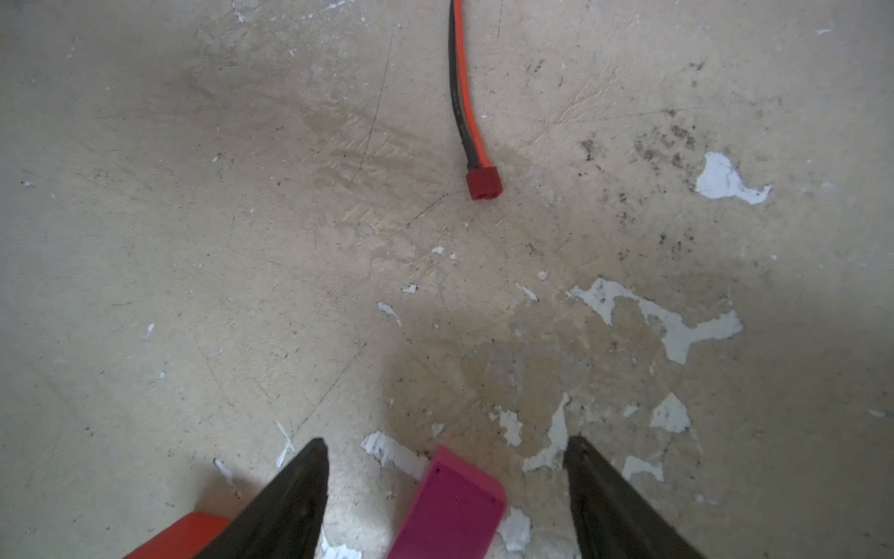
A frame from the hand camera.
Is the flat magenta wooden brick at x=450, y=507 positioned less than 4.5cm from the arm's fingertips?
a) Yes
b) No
a
